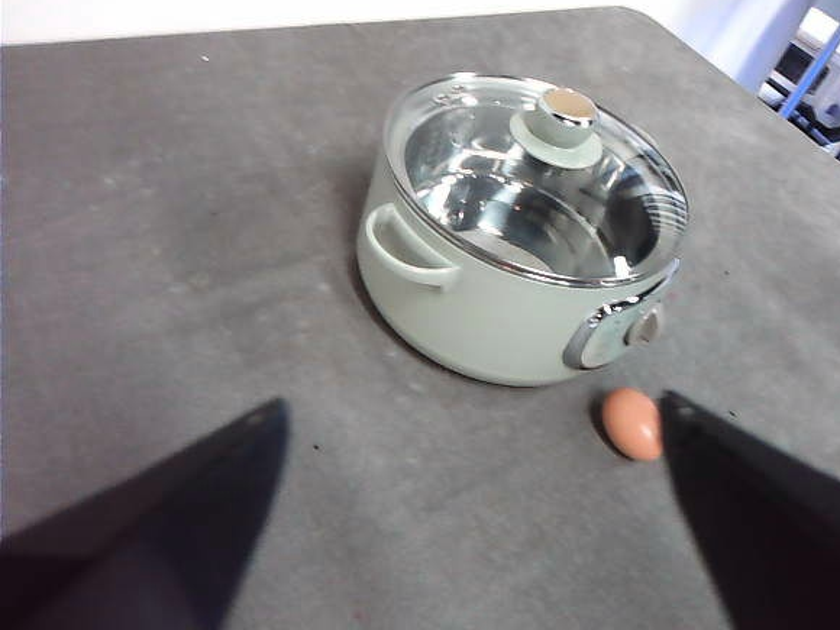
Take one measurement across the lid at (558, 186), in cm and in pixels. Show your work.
Physical span: about 23.6 cm
Edge pixels: (386, 132), (684, 226)
Apparent span = sqrt((684 - 386)^2 + (226 - 132)^2) = 312 px
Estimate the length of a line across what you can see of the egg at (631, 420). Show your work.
Physical span: about 5.2 cm
Edge pixels: (631, 388), (631, 458)
Apparent span = 458 - 388 = 70 px
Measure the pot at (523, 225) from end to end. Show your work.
Physical span: about 22.5 cm
Edge pixels: (367, 195), (674, 270)
Apparent span = sqrt((674 - 367)^2 + (270 - 195)^2) = 316 px
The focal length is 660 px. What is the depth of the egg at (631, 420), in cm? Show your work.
Distance = focal length * physical span / apparent span = 660 * 5.2 / 70 = 49.0 cm
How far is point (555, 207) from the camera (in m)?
0.593
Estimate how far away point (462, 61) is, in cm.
84.5
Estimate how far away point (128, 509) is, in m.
0.087
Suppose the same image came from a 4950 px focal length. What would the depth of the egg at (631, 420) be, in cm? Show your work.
Distance = focal length * physical span / apparent span = 4950 * 5.2 / 70 = 367.7 cm
